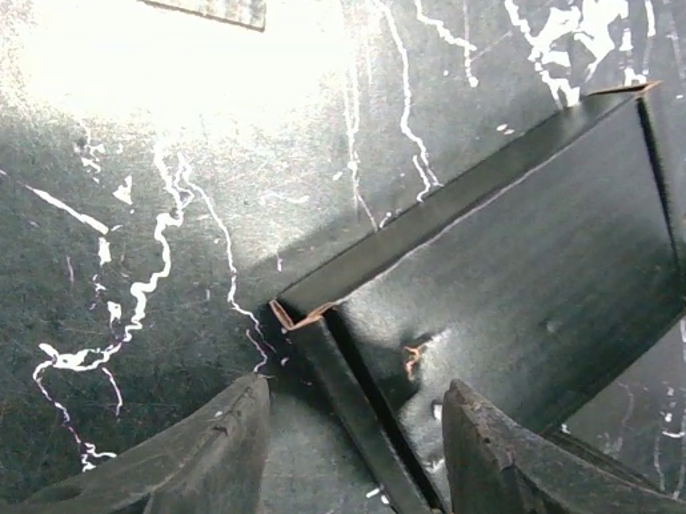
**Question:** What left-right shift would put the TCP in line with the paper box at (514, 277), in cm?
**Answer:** right: 4.6 cm

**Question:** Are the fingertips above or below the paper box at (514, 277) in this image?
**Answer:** below

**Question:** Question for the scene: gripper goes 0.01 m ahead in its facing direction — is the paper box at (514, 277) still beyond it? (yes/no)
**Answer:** yes

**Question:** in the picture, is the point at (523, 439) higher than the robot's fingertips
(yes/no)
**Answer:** no

